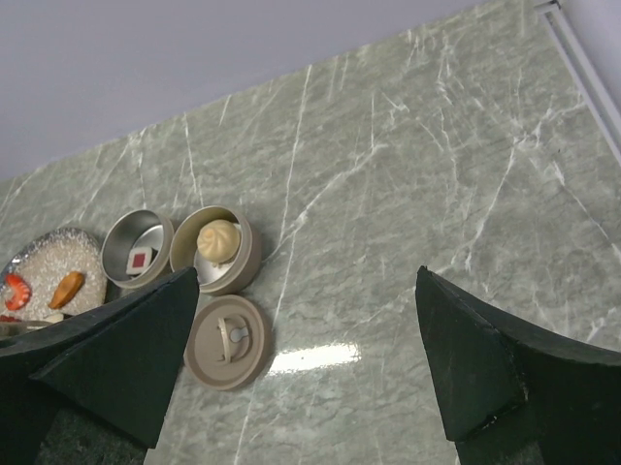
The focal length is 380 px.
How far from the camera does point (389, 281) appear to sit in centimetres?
44.5

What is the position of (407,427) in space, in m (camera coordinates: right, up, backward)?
(0.090, -0.200, -0.384)

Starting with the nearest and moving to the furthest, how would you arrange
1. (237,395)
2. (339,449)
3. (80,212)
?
(339,449), (237,395), (80,212)

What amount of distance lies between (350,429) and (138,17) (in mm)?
599

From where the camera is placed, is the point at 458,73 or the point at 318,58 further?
the point at 318,58

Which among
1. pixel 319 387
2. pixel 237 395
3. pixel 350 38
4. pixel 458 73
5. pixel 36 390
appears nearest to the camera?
pixel 36 390

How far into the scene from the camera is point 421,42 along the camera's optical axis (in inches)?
22.11

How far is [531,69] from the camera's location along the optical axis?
0.486 metres

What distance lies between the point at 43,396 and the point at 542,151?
503 millimetres

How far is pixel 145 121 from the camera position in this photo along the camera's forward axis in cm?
70.0

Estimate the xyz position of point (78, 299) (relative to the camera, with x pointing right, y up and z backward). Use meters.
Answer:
(-0.373, -0.108, -0.587)

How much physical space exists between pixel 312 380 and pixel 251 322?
0.337 feet

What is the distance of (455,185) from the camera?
462mm

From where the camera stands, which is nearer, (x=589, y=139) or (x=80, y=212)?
(x=589, y=139)

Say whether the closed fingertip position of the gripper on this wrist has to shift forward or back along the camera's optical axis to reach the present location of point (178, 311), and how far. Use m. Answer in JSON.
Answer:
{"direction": "back", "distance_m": 0.020}

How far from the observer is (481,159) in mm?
463

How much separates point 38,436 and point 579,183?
0.493m

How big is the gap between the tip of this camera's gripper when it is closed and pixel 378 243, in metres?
0.328

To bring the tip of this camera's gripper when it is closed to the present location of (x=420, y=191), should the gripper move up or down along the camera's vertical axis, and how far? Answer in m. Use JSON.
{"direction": "up", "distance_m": 0.067}

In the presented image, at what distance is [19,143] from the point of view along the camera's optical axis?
722 mm

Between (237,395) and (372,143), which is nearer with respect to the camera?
(237,395)

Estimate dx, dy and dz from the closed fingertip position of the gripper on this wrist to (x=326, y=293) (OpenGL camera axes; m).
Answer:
(0.016, -0.058, -0.317)

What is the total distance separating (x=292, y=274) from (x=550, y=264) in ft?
0.960

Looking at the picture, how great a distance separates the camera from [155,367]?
0.112 m

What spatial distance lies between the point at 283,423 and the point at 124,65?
22.53 inches

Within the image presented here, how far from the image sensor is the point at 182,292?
0.438 feet

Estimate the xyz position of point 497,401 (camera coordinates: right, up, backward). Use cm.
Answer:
(3.8, -3.6, -8.0)
